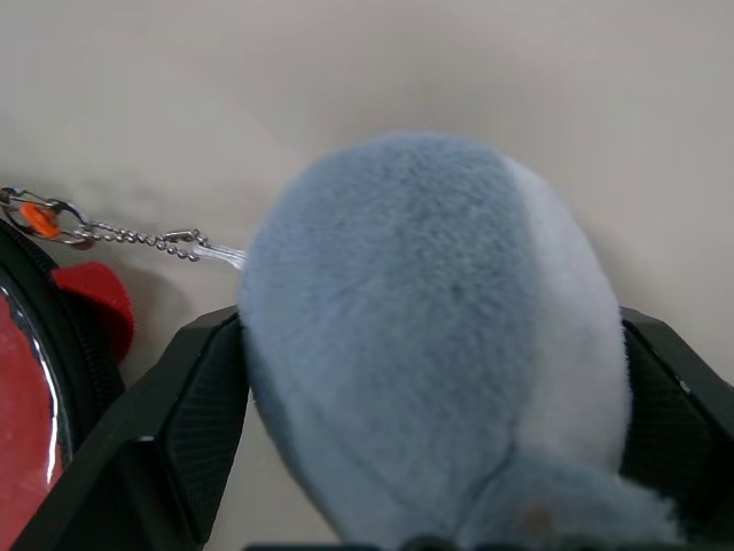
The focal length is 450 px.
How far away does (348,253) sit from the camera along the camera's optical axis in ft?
0.236

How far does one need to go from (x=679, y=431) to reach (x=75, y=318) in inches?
5.11

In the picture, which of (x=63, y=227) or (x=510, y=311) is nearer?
(x=510, y=311)

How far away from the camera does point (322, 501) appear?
7.1 centimetres

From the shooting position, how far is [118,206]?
140 mm

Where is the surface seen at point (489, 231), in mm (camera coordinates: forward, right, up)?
(69, 20, 7)

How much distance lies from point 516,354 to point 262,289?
0.044m

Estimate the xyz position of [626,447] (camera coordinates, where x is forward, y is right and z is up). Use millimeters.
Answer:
(76, 45, -29)

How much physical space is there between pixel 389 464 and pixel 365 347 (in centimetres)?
1.6

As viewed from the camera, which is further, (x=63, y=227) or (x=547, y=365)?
(x=63, y=227)

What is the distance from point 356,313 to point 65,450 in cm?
8.8

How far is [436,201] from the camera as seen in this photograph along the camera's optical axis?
0.236 ft

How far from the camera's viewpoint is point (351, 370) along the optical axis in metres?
0.066

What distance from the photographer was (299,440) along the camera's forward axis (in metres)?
0.072

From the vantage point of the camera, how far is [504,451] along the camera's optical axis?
5.8cm

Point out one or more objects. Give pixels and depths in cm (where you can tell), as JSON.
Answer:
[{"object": "small blue-grey plush ball", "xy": [426, 334], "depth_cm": 6.3}, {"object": "thin chain", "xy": [137, 240]}]

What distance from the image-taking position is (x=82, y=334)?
114mm
